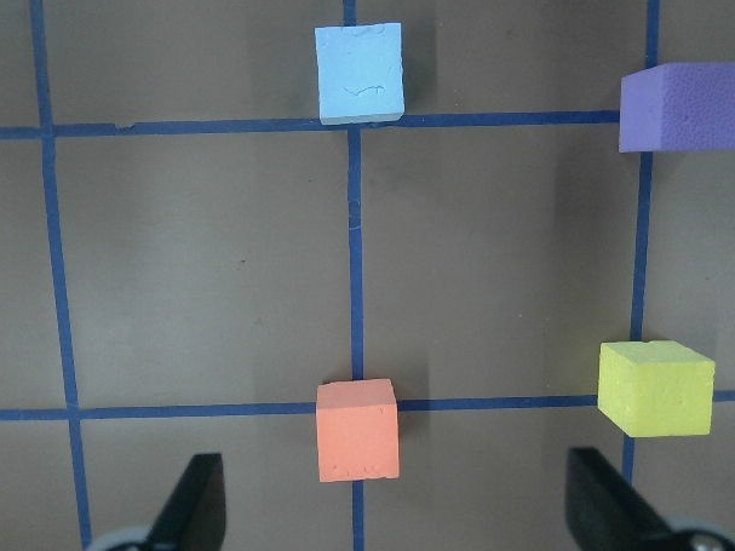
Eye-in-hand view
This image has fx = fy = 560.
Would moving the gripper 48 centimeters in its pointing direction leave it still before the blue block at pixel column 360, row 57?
no
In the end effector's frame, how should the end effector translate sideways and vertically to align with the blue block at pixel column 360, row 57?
left 0.6 centimeters, then up 17.0 centimeters
